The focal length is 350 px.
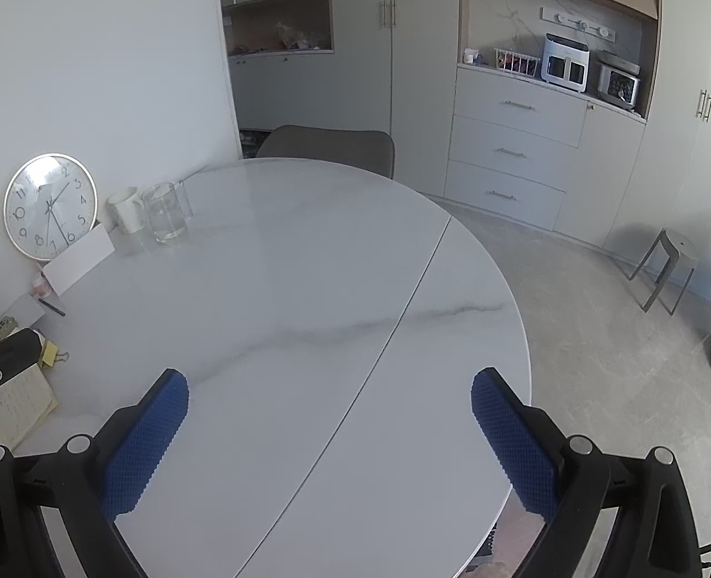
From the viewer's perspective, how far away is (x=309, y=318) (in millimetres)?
557

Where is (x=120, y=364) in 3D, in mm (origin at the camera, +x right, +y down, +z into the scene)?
(-390, 131, 472)

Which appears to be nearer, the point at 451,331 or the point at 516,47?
the point at 451,331

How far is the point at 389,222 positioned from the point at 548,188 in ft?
5.385

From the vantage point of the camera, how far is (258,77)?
217.1 cm

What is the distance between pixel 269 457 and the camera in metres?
0.390

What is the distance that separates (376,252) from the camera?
2.235 ft

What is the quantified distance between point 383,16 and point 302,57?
2.142ft

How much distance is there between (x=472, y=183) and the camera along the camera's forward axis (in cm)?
208.6

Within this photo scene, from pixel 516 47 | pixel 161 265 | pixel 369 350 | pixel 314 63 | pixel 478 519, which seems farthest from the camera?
pixel 314 63

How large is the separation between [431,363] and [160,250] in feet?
2.037

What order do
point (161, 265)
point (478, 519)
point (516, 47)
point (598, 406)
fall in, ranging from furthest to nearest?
point (516, 47) > point (598, 406) > point (161, 265) > point (478, 519)

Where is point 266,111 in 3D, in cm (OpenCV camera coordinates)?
(-67.3, -137.5, 235.9)

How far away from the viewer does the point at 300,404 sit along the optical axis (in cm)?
44.7

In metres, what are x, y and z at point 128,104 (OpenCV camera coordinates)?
(-0.602, -0.495, 0.682)

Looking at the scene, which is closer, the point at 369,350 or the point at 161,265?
the point at 369,350

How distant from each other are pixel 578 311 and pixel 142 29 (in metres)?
2.165

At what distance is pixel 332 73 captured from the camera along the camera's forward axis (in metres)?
1.954

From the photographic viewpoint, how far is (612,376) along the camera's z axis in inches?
49.90

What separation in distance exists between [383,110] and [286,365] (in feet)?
6.525

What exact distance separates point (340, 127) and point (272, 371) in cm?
213.5

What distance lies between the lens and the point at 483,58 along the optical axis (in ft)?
5.650
